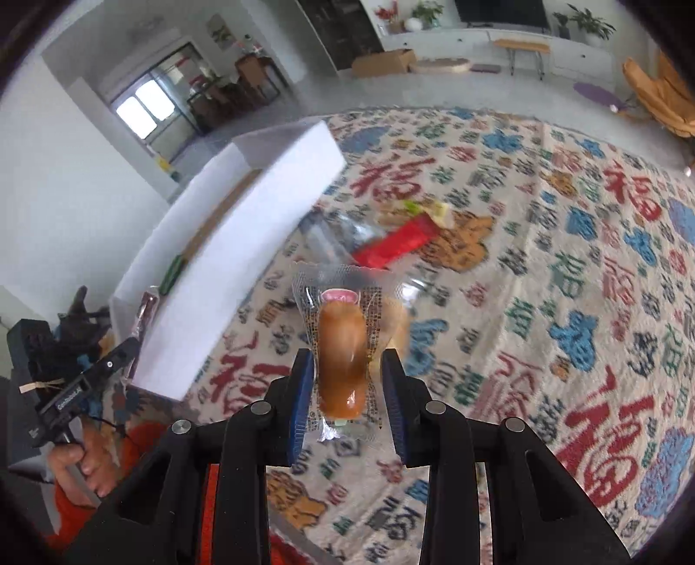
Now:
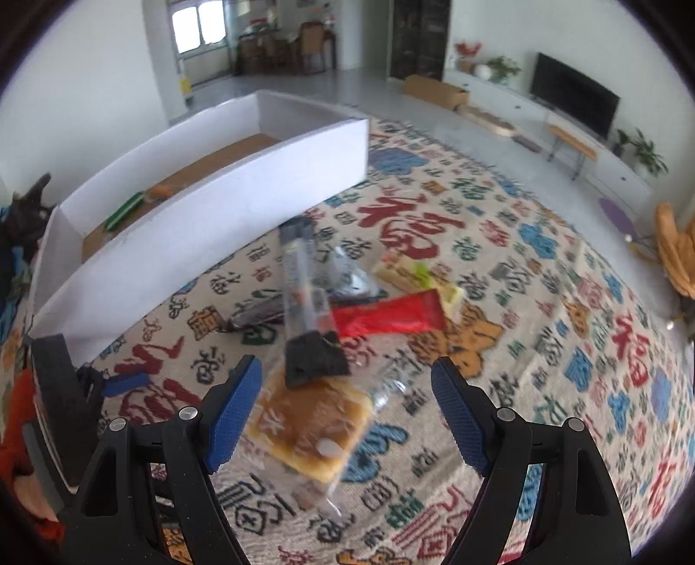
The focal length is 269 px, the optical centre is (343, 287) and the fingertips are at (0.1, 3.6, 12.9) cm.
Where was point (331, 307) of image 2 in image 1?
[353, 256]
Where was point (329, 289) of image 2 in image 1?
[347, 246]
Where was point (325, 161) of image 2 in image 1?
[308, 164]
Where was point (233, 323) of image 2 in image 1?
[290, 300]
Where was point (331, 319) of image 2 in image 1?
[354, 262]
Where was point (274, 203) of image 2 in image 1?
[286, 210]
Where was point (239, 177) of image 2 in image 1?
[251, 202]
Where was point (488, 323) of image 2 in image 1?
[479, 219]
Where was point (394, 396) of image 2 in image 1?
[424, 298]
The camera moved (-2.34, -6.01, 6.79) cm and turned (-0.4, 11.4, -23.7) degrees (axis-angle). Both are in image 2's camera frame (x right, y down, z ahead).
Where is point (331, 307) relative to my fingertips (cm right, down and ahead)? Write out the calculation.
Match in image 1: (353, 256)
Lens distortion: small
Without the rotation = (353, 256) rotated by (0.4, -11.4, 23.7) degrees = (313, 250)
Parallax in y = 250 - 307 = -57 px
Pixels from centre = 250 - 287 = -37 px
Depth = (focal length * move down - pixels from centre * move ahead) / parallax = (269 * (-6.01) - (-37) * 6.79) / (-57) = (-1616.69 - (-251.23)) / (-57) = -1365.46 / (-57) = 24.0 cm
Right of the camera = (x - centre x) * depth / focal length = (331 - 343) * 24.0 / 269 = -1.1 cm
Down from the camera = (y - centre y) * depth / focal length = (307 - 287) * 24.0 / 269 = 1.8 cm
Offset = (right, down, depth) - fingertips = (-1.1, 1.8, 24.0) - (0.1, 3.6, 12.9) = (-1.2, -1.8, 11.1) cm
Is that point where the fingertips would close? no
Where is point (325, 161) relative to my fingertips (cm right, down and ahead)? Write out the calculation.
Match in image 1: (308, 164)
Lens distortion: too large to triangulate
Depth by eye ≈ 29.9 cm
Right of the camera ≈ -2.2 cm
Down from the camera ≈ -15.4 cm
Offset = (right, down, depth) - fingertips = (-2.2, -15.4, 29.9) - (0.1, 3.6, 12.9) = (-2.3, -19.0, 17.0) cm
Is that point where the fingertips would close? no
